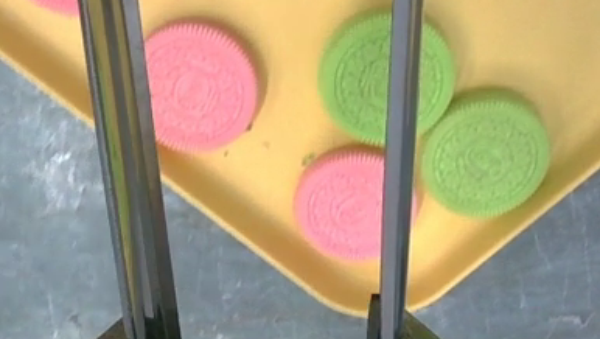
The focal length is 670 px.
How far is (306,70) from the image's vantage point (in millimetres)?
231

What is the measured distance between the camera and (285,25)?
0.738 feet

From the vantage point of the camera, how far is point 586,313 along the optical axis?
27.5 centimetres

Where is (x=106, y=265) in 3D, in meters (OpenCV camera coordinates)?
(-0.079, 0.039, 0.268)

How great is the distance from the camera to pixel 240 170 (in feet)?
0.809

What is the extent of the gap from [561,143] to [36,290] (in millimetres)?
214

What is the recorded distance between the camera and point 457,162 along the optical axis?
236mm

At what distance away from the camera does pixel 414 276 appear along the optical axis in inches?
10.28

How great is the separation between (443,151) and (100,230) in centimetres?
13.5

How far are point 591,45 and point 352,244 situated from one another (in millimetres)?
105

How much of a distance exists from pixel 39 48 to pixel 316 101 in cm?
9.5

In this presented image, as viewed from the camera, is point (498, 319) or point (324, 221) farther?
point (498, 319)

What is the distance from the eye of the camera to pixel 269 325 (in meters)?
0.280

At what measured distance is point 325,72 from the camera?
22.4 centimetres

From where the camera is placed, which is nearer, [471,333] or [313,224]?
[313,224]

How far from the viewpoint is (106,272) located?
270 millimetres

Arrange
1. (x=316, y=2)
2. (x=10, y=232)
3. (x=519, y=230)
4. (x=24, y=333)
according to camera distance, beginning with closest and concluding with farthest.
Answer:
(x=316, y=2)
(x=519, y=230)
(x=10, y=232)
(x=24, y=333)

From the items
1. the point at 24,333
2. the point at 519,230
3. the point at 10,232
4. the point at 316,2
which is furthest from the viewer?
the point at 24,333

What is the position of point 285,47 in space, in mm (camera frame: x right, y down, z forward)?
(-5, -40, 228)

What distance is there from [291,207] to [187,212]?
0.041 metres

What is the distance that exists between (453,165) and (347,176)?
0.037 meters

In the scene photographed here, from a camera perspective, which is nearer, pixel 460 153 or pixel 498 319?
pixel 460 153

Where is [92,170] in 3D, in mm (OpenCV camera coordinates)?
(-78, 1, 251)
